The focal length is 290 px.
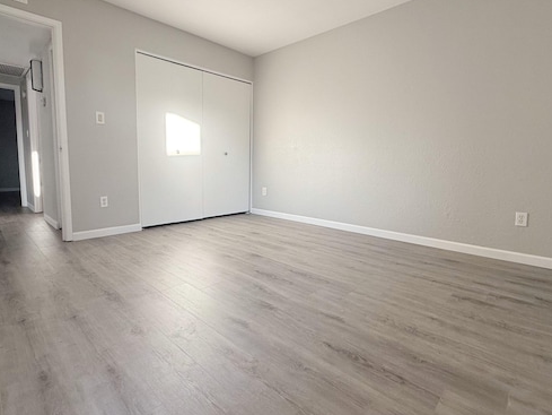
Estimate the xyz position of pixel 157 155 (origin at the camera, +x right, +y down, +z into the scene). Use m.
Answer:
(-1.47, -0.65, 3.39)

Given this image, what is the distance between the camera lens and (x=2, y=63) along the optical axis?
3889 millimetres

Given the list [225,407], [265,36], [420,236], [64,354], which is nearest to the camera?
[225,407]

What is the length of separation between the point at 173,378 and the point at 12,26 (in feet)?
12.2

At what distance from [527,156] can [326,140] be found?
190cm

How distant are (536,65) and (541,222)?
4.07 ft

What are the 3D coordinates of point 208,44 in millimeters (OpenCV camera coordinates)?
(-930, -2211, 3700)

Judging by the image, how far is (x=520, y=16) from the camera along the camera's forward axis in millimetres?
2314

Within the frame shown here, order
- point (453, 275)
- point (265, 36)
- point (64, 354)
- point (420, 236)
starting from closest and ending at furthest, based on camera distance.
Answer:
1. point (64, 354)
2. point (453, 275)
3. point (420, 236)
4. point (265, 36)

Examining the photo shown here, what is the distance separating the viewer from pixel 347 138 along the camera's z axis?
11.3 ft

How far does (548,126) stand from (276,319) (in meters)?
2.57

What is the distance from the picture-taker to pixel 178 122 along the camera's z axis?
11.7 ft

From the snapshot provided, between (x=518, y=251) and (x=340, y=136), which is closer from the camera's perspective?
(x=518, y=251)

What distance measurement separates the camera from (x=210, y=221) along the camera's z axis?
4010 millimetres

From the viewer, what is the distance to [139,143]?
3.20 meters

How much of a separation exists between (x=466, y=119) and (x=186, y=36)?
10.7ft

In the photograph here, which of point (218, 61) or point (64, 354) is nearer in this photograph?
point (64, 354)

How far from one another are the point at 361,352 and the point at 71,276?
6.35ft

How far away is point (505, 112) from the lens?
2464 millimetres

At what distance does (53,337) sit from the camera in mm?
1301

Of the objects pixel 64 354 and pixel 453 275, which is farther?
pixel 453 275

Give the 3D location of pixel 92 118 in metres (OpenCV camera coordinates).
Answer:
(-1.91, -0.93, 2.79)

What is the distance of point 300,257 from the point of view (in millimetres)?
2560
